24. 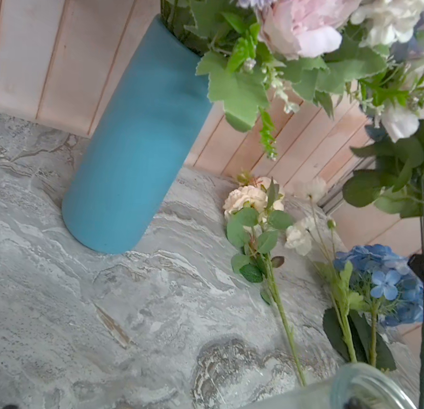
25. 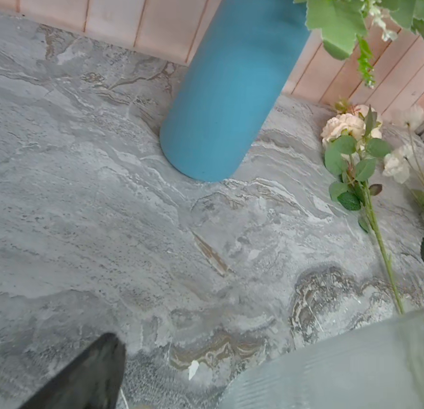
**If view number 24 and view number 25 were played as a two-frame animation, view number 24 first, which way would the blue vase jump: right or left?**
right

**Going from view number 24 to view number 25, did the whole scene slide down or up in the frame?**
up

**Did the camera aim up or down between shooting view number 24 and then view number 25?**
down

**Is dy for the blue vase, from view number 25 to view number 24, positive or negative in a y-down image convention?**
positive

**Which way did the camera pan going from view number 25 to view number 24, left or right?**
right

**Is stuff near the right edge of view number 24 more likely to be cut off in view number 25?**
yes

